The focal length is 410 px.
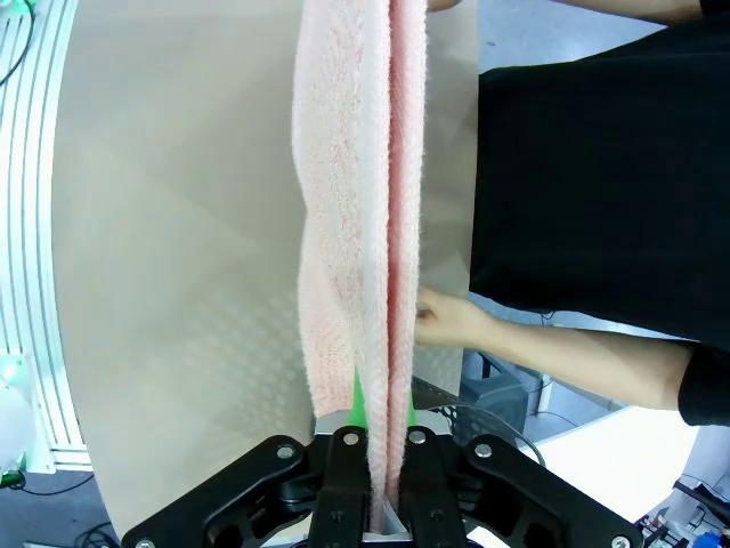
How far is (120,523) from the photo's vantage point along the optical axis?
49.8 cm

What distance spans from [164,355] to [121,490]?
0.804ft

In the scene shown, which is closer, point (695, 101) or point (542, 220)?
point (695, 101)

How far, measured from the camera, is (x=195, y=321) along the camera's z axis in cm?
50.0

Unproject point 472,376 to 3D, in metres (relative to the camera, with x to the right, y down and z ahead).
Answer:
(0.411, 0.365, 1.541)

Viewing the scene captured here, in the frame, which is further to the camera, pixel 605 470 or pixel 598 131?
pixel 605 470

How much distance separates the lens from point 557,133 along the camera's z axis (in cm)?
45.5

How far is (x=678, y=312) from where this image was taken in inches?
13.46

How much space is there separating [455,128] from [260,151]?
0.29 m

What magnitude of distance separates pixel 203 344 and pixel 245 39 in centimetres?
40.2

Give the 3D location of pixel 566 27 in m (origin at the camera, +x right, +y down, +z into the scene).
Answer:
(1.030, -1.310, 1.675)

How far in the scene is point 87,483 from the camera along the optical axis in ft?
4.21

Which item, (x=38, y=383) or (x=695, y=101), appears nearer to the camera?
(x=695, y=101)

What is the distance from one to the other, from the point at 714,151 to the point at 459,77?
1.293 ft

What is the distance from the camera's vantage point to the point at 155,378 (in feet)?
1.61

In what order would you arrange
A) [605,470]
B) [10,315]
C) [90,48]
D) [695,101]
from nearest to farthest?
[695,101] < [90,48] < [10,315] < [605,470]

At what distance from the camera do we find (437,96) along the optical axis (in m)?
0.56

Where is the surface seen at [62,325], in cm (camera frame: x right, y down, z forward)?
(-39.7, 5.7, 43.4)

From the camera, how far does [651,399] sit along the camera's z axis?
0.40 metres

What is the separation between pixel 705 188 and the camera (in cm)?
29.4

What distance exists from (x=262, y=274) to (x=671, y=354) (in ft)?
1.72

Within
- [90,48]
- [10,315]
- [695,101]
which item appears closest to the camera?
[695,101]

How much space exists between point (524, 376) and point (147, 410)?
1.79m
